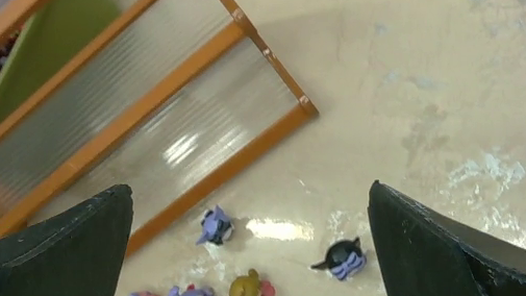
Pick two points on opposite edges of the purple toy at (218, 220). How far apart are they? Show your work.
True size ≈ 3.9 cm
Edge pixels: (213, 242), (221, 209)
Size in pixels = sqrt((221 - 213)^2 + (242 - 209)^2) = 34 px
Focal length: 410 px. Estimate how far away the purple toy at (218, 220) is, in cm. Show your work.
Depth = focal length * true size / size in pixels = 410 * 3.9 / 34 = 47.0 cm
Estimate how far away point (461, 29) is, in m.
0.464
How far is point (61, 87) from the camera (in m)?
0.490
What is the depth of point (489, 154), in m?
0.411
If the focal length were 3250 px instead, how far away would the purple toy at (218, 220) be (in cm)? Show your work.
Depth = focal length * true size / size in pixels = 3250 * 3.9 / 34 = 372.8 cm
